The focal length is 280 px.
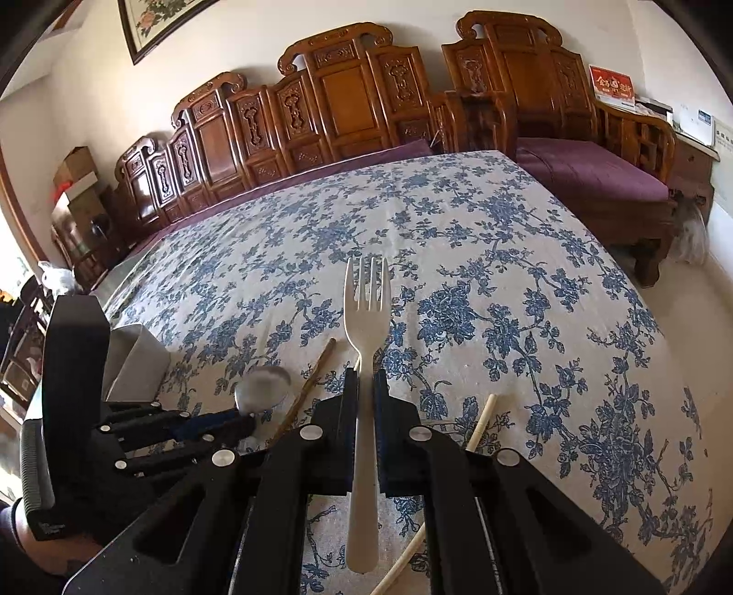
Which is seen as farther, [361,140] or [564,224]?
[361,140]

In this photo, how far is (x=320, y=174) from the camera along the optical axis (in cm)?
101.8

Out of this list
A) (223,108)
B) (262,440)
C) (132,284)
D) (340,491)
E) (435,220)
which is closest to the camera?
(340,491)

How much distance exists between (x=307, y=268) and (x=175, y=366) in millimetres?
197

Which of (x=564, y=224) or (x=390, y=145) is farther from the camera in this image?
(x=390, y=145)

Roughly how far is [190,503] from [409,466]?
0.060m

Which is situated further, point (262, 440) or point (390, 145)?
point (390, 145)

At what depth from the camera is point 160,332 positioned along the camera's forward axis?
0.327 metres

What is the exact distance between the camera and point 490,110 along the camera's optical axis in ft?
1.917

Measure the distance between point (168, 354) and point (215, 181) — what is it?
1.324m

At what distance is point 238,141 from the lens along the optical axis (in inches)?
43.53

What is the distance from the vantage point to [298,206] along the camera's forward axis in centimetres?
49.1

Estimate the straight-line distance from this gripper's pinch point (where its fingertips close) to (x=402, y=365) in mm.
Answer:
76

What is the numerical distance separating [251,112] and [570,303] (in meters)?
1.438

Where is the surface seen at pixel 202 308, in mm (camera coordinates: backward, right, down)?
(-335, -218, -1)

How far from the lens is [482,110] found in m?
0.598

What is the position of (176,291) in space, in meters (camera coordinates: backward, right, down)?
(-0.391, -0.311, -0.029)

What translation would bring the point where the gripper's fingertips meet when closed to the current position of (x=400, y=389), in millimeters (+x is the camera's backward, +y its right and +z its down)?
(-58, 23, 18)

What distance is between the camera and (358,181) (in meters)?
0.507

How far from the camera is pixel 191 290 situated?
37.5 centimetres

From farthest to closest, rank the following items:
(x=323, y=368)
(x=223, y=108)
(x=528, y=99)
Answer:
(x=223, y=108) → (x=528, y=99) → (x=323, y=368)

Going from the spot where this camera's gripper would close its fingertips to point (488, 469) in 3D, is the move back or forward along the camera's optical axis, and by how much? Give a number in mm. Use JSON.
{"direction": "back", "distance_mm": 65}

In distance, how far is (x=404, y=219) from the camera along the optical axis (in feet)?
1.160

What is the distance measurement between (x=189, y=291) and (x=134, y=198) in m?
1.771

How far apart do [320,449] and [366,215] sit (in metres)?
0.358

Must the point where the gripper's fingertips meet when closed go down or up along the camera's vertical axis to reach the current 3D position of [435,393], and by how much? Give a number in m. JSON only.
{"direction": "down", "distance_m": 0.020}

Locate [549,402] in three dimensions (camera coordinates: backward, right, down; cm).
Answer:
(-14.7, 11.9, 6.0)
